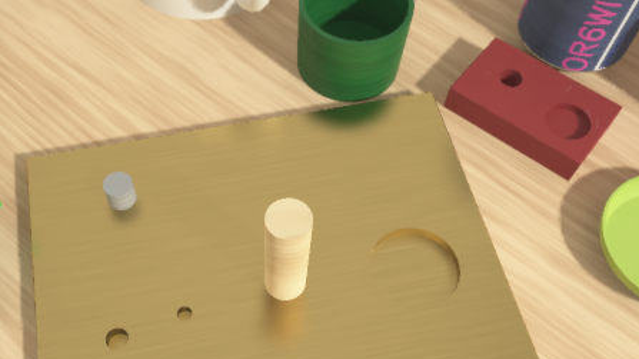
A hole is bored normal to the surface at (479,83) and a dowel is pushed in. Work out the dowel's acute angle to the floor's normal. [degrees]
about 0°
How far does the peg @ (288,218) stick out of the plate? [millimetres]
about 49 mm
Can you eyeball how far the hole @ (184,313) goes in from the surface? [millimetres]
about 5 mm
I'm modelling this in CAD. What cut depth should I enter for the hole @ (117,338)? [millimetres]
about 6 mm
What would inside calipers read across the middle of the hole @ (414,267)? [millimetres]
about 36 mm
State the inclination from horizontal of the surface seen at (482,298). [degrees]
about 0°
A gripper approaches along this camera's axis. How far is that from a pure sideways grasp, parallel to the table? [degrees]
about 57°
